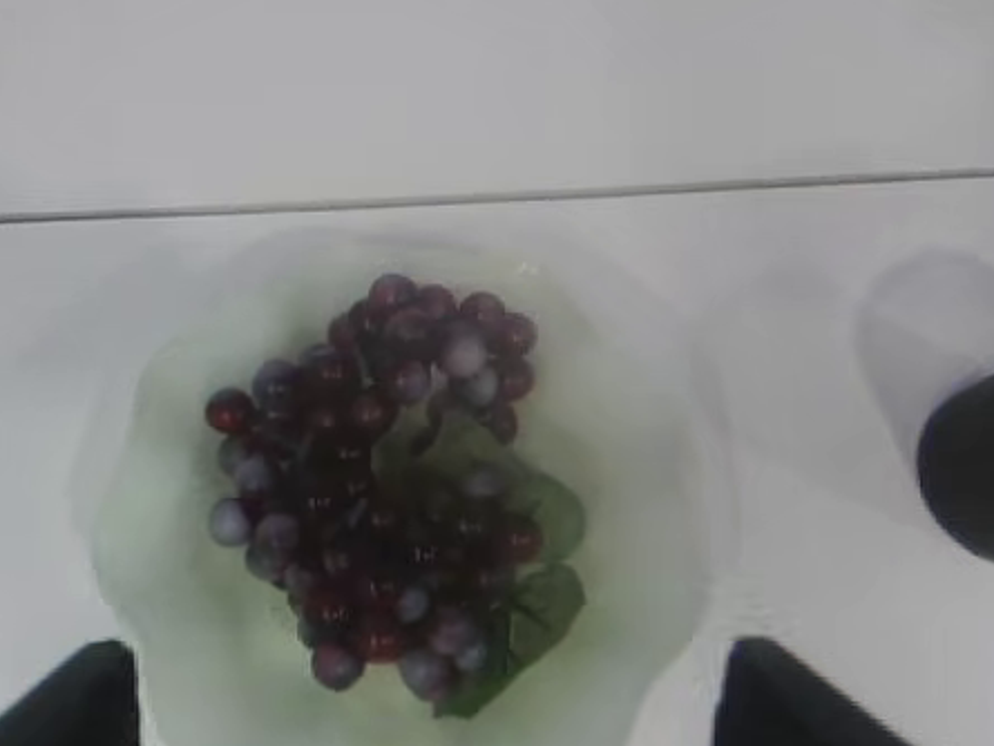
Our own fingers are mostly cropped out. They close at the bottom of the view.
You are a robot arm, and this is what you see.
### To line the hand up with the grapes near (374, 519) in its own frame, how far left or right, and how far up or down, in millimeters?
Left 16 mm, then down 99 mm.

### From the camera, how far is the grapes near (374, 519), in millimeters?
391 mm.

